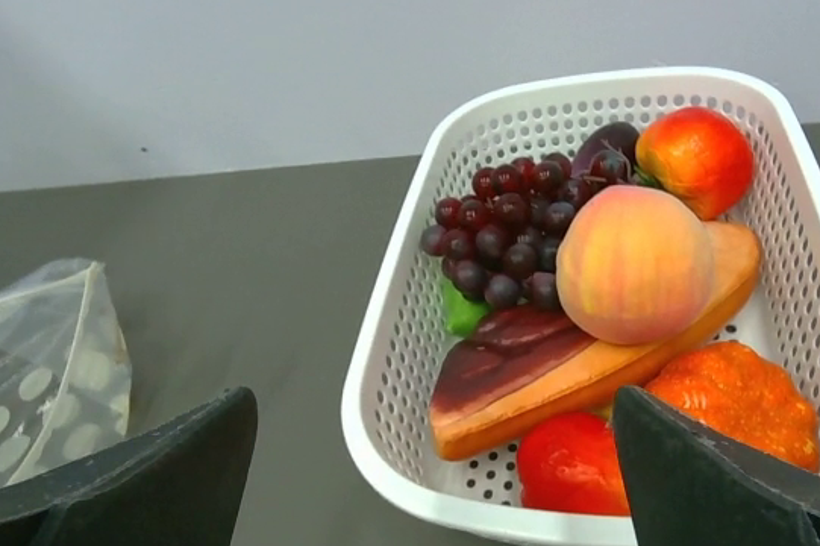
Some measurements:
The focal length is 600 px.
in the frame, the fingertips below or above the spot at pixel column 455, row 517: above
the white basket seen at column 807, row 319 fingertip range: 25 centimetres
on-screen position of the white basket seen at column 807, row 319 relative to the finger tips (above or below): above
